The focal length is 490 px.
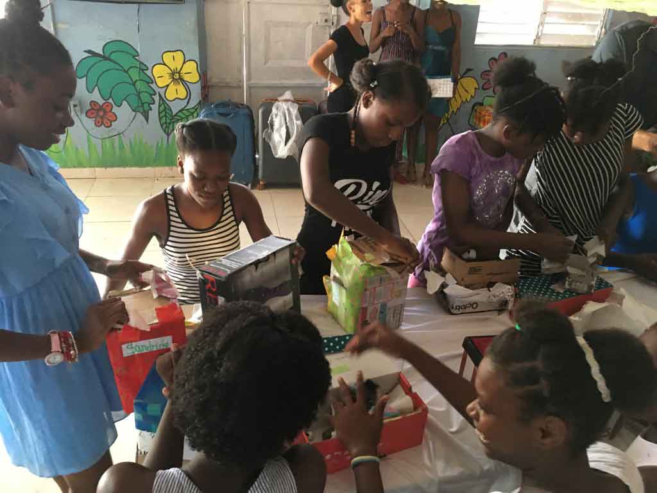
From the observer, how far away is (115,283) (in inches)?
57.0

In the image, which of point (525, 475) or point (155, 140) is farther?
point (155, 140)

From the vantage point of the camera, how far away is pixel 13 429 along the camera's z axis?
122 centimetres

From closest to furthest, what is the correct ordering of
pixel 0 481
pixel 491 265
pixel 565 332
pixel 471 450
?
pixel 565 332
pixel 471 450
pixel 491 265
pixel 0 481

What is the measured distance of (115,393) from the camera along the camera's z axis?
134 cm

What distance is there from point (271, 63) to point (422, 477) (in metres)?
4.49

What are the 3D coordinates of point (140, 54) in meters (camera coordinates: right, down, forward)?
(-1.67, -1.70, 4.37)

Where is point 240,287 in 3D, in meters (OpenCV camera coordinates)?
(-0.20, 0.10, 1.14)

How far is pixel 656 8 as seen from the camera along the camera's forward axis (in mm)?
1546

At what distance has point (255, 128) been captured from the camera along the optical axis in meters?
4.84

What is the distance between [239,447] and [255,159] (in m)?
4.25

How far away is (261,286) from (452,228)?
763mm

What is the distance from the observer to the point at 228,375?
30.0 inches

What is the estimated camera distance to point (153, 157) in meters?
4.80

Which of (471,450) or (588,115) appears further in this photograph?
(588,115)

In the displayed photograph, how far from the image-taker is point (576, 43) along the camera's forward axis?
5.36m

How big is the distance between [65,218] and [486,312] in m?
1.23

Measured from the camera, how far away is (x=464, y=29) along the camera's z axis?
4.93 m

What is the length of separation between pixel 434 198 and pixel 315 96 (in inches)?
142

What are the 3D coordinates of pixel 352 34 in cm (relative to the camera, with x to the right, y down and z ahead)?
(20, -179, 416)

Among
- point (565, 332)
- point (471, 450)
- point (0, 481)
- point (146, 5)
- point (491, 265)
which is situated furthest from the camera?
point (146, 5)

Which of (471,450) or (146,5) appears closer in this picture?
(471,450)

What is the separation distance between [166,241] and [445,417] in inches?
41.1
